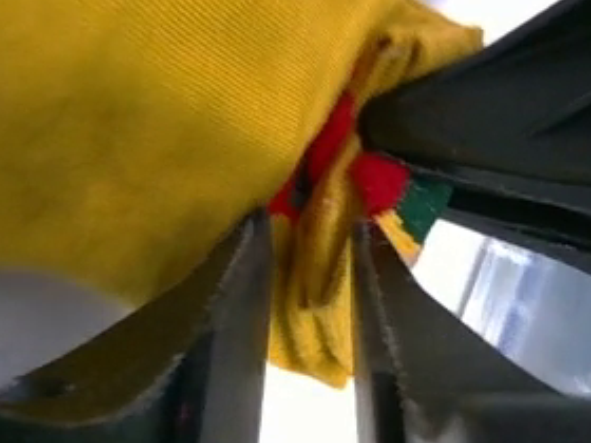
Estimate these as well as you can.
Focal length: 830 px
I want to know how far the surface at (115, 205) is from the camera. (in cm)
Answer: 12.6 cm
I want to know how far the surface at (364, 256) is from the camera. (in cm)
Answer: 12.3 cm
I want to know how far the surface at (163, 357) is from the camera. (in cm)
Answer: 8.6 cm
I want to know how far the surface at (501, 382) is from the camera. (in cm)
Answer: 7.9 cm
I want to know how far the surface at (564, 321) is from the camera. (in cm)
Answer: 51.0 cm
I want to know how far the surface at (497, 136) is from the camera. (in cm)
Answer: 15.7 cm
